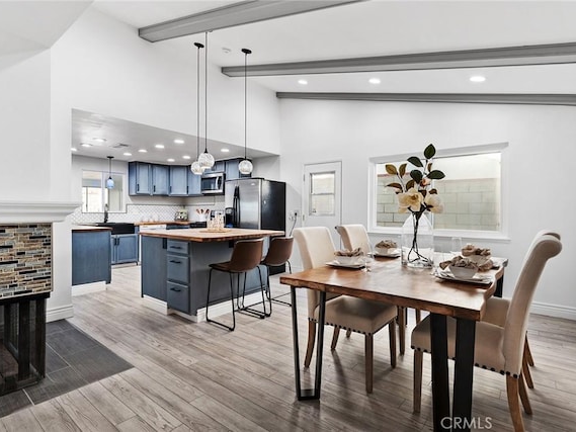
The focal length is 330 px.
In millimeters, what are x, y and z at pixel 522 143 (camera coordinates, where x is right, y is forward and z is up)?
(2728, 3913, 849)

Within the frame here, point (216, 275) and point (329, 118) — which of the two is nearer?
point (216, 275)

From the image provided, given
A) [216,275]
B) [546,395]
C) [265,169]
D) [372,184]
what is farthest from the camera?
[265,169]

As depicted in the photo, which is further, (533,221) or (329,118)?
(329,118)

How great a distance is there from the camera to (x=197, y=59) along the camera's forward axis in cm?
450

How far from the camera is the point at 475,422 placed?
1.87 m

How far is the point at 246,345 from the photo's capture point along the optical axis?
9.21 feet

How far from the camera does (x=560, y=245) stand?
143 centimetres

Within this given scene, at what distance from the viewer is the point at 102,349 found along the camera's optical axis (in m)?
2.67

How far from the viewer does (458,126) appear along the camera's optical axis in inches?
170

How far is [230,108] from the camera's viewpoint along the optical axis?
198 inches

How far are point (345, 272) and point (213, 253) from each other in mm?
1945

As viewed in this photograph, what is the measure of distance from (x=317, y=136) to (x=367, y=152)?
39.0 inches

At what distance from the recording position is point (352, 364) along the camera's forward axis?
249 centimetres

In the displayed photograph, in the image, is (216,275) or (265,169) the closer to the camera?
(216,275)

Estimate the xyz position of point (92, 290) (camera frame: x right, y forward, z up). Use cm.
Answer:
(-270, 443, -103)

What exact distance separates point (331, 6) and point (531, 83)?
2295mm

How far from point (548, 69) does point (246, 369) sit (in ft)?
11.9

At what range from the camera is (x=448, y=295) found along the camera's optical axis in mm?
1543

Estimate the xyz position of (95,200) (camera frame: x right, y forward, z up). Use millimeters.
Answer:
(-4090, 6822, 323)

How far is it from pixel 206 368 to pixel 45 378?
108 centimetres

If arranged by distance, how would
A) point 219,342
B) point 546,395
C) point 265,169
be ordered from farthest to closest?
point 265,169, point 219,342, point 546,395

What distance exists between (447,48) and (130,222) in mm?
6754
